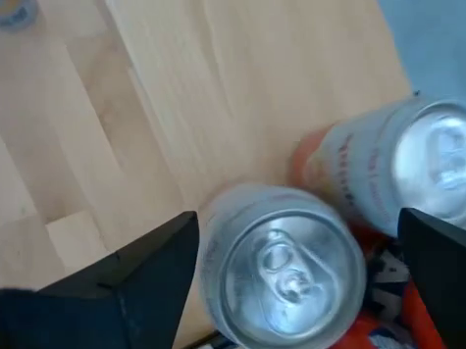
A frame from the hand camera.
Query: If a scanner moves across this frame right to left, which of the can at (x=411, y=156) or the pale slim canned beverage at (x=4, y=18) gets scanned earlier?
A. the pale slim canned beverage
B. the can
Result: B
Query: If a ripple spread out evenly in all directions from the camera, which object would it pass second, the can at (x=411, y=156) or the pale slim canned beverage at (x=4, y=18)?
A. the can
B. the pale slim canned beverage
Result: B
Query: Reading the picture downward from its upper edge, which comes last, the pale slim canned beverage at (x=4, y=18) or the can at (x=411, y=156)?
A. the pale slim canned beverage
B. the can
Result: B
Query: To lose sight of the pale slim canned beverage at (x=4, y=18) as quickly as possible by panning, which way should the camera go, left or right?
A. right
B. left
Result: A
